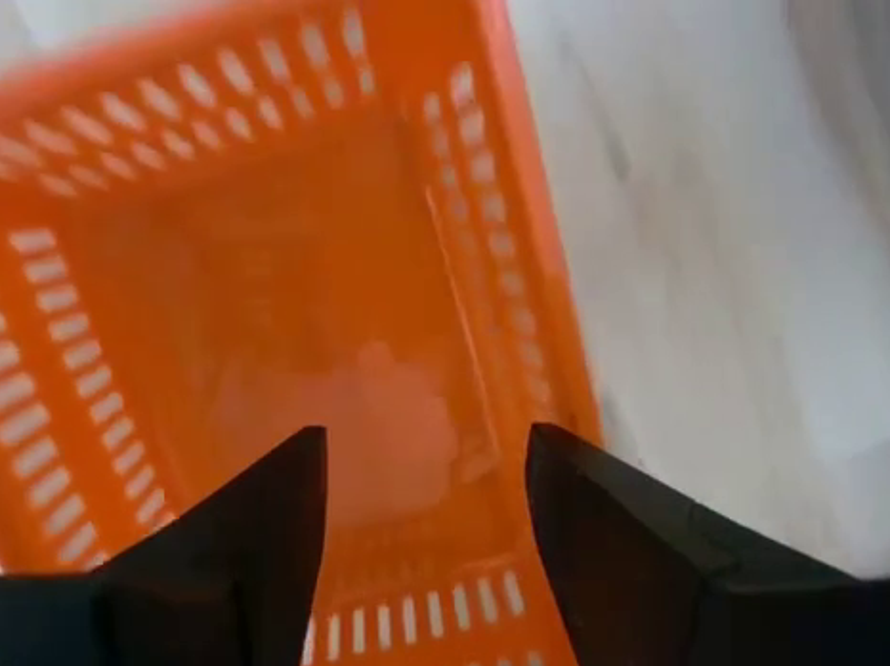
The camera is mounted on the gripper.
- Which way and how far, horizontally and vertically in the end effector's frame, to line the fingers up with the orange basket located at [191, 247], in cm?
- left by 5.4 centimeters; up by 2.4 centimeters
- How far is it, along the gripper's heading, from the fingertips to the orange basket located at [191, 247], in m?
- 0.058 meters
